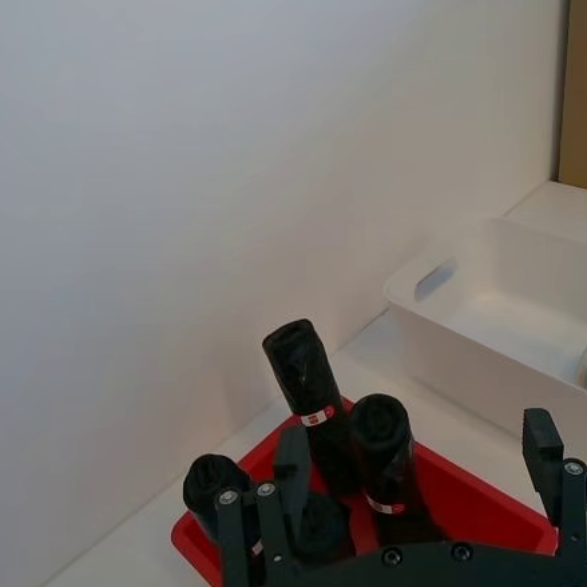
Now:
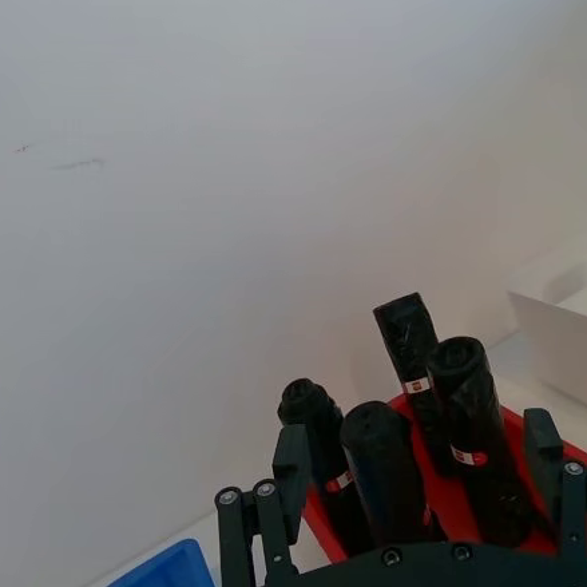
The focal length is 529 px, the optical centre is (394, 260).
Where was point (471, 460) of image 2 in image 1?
[390, 510]
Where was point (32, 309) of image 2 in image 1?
out of view
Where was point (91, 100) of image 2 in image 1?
out of view
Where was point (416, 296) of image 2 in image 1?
[308, 325]
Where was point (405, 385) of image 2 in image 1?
[300, 418]
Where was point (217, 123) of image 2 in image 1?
[51, 125]
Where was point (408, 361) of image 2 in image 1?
[304, 398]
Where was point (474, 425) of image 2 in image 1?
[398, 488]
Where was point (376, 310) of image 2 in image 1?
[266, 345]
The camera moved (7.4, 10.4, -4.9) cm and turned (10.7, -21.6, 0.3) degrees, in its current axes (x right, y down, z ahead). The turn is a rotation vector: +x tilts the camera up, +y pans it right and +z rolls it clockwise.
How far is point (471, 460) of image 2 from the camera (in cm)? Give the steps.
In image 1: (390, 510)
Lens distortion: small
Corrected for the turn = (390, 510) rotated by (-10.7, 21.6, -0.3) degrees = (614, 671)
Parallax in y = 671 - 460 = 211 px
Pixels from centre = 671 - 260 = 411 px
Depth = (focal length * move down - pixels from centre * move ahead) / parallax = (529 * 10.4 - 411 * (-4.9)) / 211 = (5501.6 - (-2013.9)) / 211 = 7515.5 / 211 = 35.6 cm
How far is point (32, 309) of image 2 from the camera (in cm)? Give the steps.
In image 1: out of view, so can't triangulate
Depth by eye: about 41.2 cm
